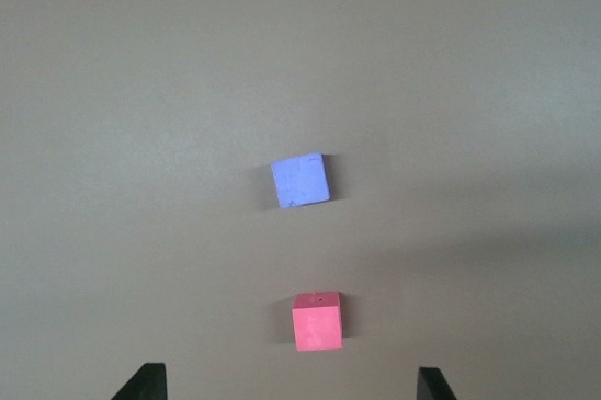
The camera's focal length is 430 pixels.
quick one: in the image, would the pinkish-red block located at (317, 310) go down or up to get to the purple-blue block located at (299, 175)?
up
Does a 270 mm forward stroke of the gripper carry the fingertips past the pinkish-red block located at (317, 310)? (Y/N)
N
